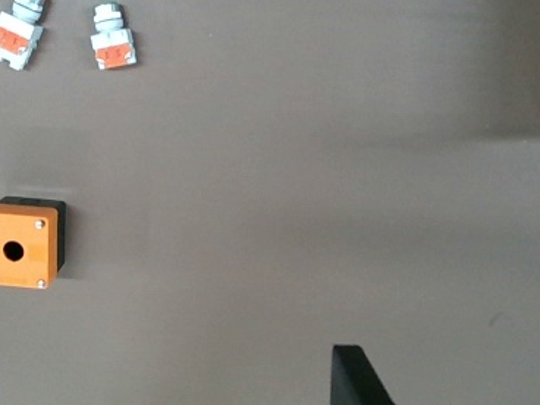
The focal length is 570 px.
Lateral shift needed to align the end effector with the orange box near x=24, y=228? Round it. 17 centimetres left.
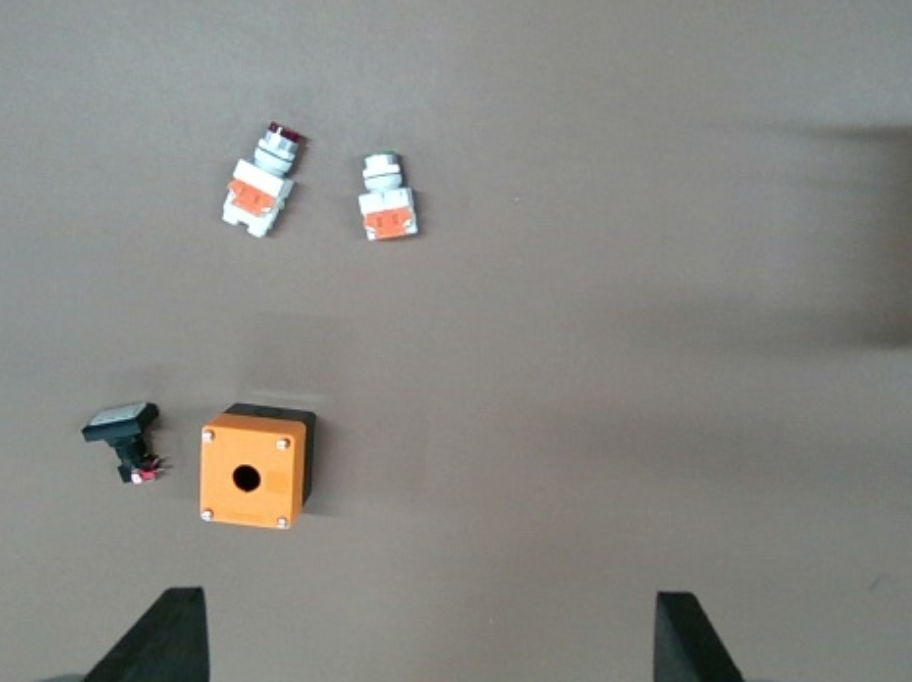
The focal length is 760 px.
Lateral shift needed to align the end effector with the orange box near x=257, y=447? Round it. 16 centimetres left.
